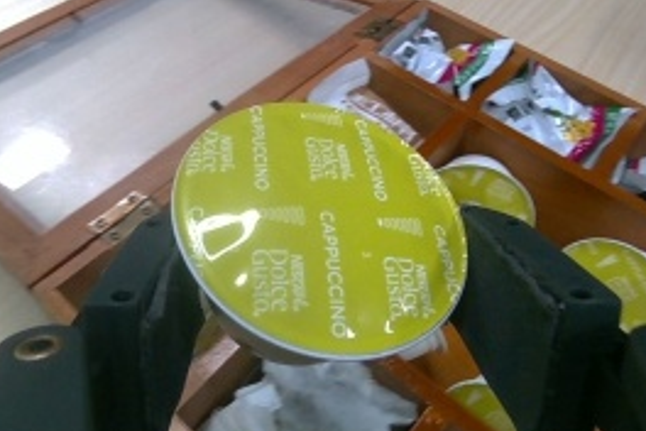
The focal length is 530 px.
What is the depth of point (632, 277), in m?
0.21
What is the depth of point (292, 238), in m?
0.09
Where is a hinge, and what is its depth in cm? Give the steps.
Pixel: (133, 209)
Opposite edges: (101, 233), (149, 200)
Size in pixels = √((149 - 101)² + (233 - 200)²) = 58 px
Real size ≈ 2.3 cm
Distance from the camera = focal length × real size / size in pixels = 530 × 2.3 / 58 = 21.0 cm
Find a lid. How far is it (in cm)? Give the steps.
Pixel: (316, 216)
Opposite edges: (182, 163), (455, 300)
Size in pixels = √((455 - 182)² + (300 - 163)²) = 305 px
Real size ≈ 5.1 cm
Distance from the camera = focal length × real size / size in pixels = 530 × 5.1 / 305 = 8.9 cm
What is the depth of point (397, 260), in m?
0.09
